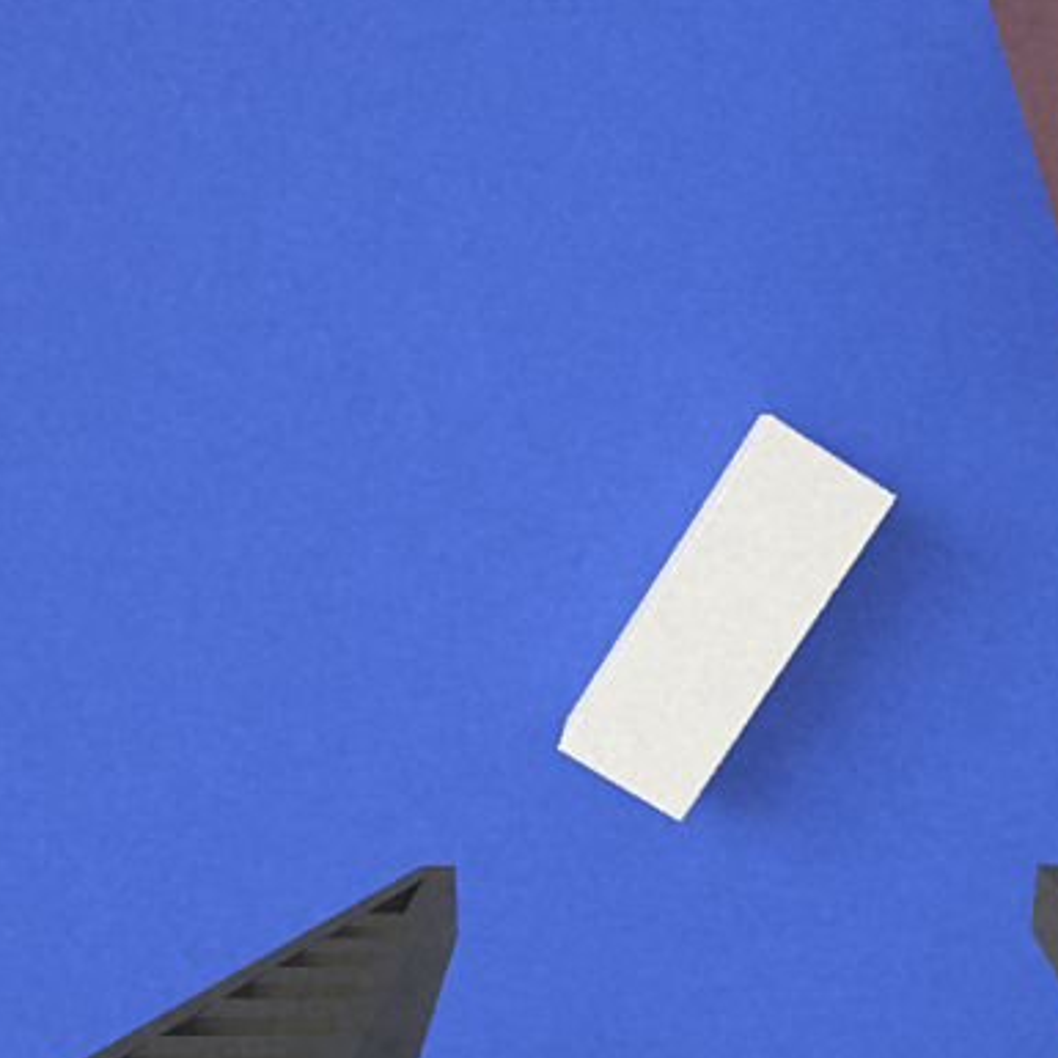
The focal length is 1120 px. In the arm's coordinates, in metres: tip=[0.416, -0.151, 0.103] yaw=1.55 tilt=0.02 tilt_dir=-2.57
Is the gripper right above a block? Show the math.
Block: at (724, 616)
Where the gripper would land: (704, 628)
Error right in the picture ≈ 0.005 m
Error up in the picture ≈ 0.003 m
Picture right, in the arm's axes = (cos(yaw), sin(yaw)) = (cos(1.55), sin(1.55)) = (0.021, 1.000)
Picture up, in the arm's axes = (-sin(yaw), cos(yaw)) = (-1.000, 0.021)
Move = error right × picture right + error up × picture up = 0.005 × (0.021, 1.000) + 0.003 × (-1.000, 0.021) = (-0.003, 0.005) m
Target = tip + move = (0.416, -0.151) + (-0.003, 0.005) = (0.413, -0.146) m
Length of the move = √((-0.003)² + 0.005²) = 0.006 m
Lined up (within 0.02 m)? 0.006 < 0.02, so yes
